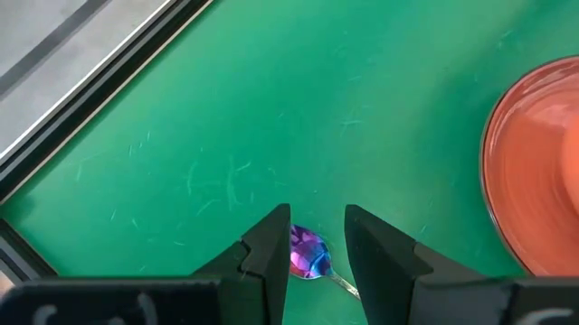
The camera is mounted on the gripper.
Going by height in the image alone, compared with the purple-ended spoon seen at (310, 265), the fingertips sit higher.
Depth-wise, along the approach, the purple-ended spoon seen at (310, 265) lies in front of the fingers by 0.12 meters.
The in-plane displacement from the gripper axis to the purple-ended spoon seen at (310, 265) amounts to 0.01 meters right and 0.12 meters down.
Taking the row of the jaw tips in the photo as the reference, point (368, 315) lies below it.
